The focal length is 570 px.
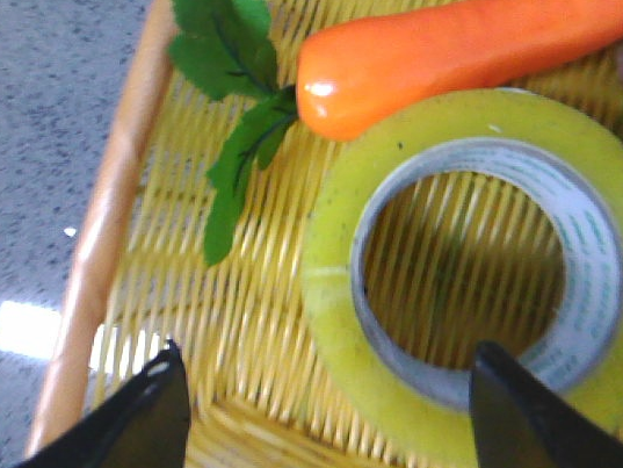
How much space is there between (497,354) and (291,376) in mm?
134

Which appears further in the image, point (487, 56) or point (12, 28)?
point (12, 28)

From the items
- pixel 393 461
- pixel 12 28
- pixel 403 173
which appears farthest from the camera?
pixel 12 28

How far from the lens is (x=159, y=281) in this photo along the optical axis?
20.2cm

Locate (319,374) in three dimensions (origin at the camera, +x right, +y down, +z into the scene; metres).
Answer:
(0.003, 0.056, 0.226)

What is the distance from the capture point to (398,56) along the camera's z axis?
19.6cm

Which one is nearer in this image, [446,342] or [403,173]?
[403,173]

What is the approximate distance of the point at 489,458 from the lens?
99 mm

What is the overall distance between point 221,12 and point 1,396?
0.623ft

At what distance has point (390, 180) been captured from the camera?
0.592 feet

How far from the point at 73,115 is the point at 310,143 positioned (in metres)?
0.110

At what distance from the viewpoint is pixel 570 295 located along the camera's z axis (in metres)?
0.191

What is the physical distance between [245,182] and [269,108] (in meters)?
0.029

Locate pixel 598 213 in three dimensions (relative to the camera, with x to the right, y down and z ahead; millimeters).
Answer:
(90, -7, 177)

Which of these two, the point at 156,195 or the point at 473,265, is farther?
the point at 473,265

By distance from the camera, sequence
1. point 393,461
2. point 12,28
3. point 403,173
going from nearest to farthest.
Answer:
point 403,173
point 393,461
point 12,28

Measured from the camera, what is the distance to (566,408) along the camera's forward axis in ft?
0.289

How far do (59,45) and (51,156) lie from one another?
0.165 ft

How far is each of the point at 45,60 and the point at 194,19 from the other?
11.0 cm

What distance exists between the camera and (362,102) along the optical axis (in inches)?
7.95

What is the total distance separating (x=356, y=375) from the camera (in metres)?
0.179

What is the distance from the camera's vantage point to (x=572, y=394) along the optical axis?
0.172 m

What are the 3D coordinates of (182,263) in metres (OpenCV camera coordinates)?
(-0.047, 0.011, 0.208)
